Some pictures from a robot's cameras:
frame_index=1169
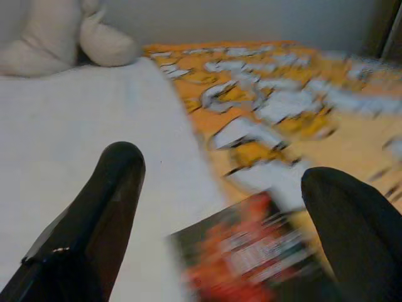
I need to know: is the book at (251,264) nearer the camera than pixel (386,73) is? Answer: Yes.
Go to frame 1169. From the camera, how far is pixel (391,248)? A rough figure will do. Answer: Maybe 61 millimetres.
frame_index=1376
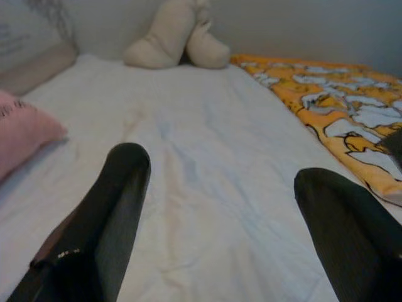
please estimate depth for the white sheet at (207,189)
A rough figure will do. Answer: About 414 millimetres from the camera.
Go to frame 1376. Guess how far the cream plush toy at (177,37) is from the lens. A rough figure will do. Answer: Estimated at 1102 millimetres.
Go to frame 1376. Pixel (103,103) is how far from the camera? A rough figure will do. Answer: It's roughly 699 millimetres from the lens.
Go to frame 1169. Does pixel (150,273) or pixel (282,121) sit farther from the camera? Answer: Farther: pixel (282,121)
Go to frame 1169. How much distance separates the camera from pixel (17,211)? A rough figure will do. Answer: It's about 352 millimetres away.
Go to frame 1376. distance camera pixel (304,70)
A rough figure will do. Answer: Close to 1228 millimetres.
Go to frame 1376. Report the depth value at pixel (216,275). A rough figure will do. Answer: Roughly 292 millimetres from the viewpoint.
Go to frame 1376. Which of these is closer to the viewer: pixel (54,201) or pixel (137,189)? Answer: Pixel (137,189), I think.
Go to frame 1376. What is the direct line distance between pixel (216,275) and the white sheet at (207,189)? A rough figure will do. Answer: Roughly 147 millimetres in a straight line.
